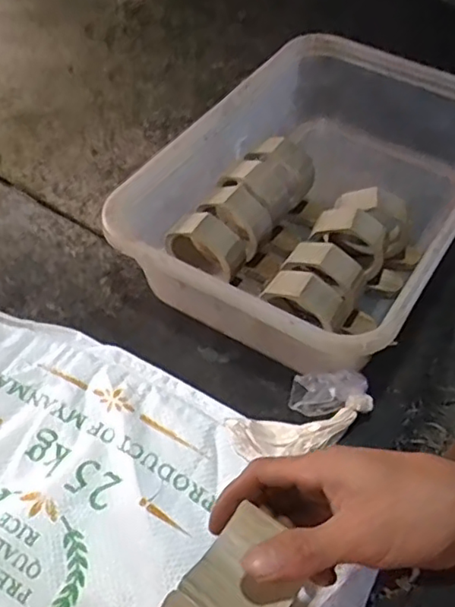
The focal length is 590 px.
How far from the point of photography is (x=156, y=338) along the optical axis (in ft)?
1.66

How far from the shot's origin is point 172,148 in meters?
0.52

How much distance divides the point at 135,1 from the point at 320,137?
0.38 metres

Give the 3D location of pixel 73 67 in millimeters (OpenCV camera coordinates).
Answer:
(-189, -291, 752)

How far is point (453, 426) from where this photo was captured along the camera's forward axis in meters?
1.03

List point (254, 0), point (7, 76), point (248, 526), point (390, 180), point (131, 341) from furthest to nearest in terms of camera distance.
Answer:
point (254, 0) > point (7, 76) > point (390, 180) > point (131, 341) > point (248, 526)

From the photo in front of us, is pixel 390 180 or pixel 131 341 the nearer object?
pixel 131 341

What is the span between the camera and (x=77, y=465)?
422 millimetres

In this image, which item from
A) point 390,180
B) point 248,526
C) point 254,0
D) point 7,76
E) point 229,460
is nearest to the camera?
point 248,526

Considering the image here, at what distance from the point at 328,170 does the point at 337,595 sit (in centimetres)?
41.1

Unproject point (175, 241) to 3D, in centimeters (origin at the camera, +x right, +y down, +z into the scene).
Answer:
(-4.2, -5.1, 49.6)

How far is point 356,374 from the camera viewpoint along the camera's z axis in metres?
0.44

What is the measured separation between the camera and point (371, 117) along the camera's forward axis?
2.149 ft

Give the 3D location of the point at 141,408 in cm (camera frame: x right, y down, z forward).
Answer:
(-6.4, 8.0, 44.9)

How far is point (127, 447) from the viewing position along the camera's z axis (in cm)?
43.1

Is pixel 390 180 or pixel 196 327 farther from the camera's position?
pixel 390 180

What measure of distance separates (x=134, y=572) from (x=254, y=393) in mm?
156

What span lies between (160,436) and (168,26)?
0.59 meters

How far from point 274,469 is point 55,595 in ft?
0.56

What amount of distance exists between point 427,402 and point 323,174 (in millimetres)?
580

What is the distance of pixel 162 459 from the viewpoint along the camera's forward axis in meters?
0.42

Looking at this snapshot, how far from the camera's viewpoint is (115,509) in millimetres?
406

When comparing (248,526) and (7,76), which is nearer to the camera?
(248,526)
